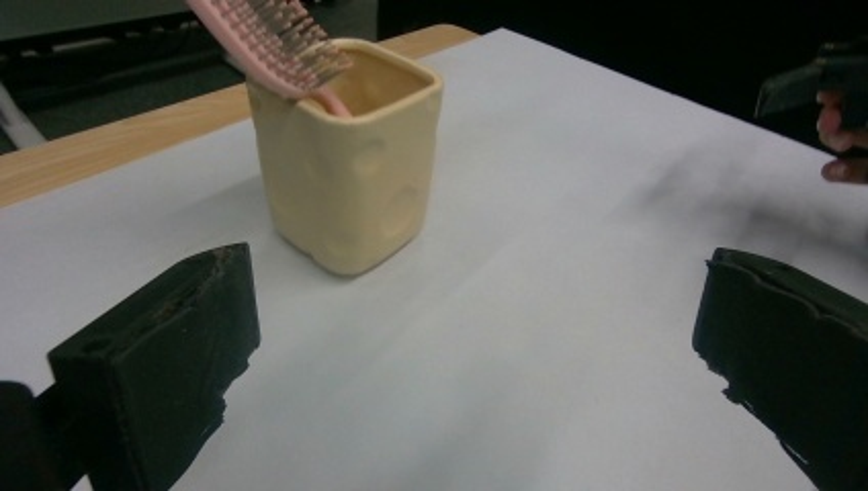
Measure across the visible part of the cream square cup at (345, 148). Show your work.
Real size ≈ 13.7 cm
Opposite edges: (345, 39), (345, 273)
Size in pixels = 273 − 39 = 234 px
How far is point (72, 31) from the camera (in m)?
1.330
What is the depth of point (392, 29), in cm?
148.0
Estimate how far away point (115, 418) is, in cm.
5.6
